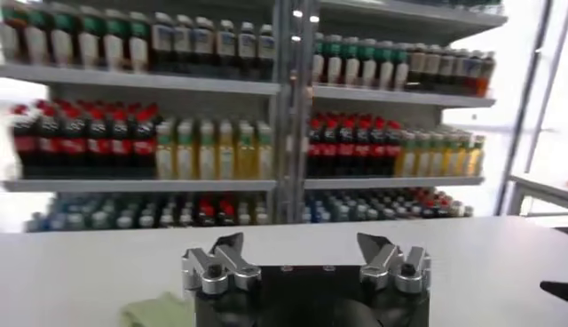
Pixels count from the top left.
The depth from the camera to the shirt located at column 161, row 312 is 34.2 cm.
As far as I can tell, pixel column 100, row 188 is 99.0 cm from the camera.
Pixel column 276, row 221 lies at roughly 114.7 cm from the camera.
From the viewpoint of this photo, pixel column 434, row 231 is 63.8 cm away.
